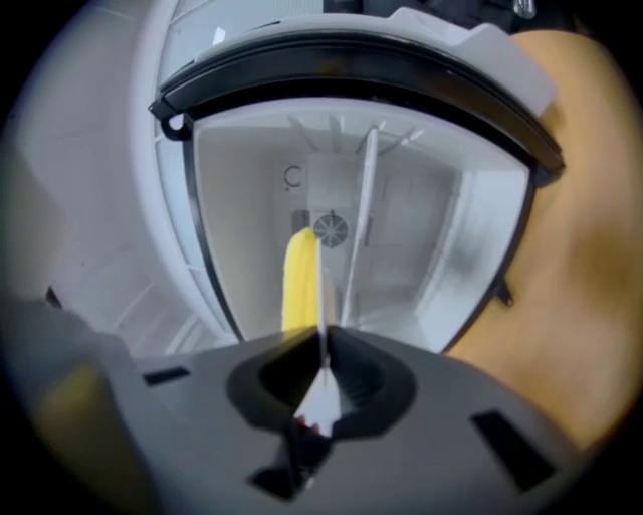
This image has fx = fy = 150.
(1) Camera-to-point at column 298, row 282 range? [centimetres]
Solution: 13.4
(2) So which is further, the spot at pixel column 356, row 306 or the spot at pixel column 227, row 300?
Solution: spot at pixel column 356, row 306
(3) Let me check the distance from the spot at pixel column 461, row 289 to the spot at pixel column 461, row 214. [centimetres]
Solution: 13.5
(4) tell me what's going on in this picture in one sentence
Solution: a gripper is holding something yellow over an open white bin-like container with a dark rim, next to a tan surface.
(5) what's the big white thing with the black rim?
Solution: it looks like an open, mostly empty container or bin with a divider inside.
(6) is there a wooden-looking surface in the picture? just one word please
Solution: yes
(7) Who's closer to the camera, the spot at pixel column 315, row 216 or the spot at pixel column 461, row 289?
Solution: spot at pixel column 461, row 289
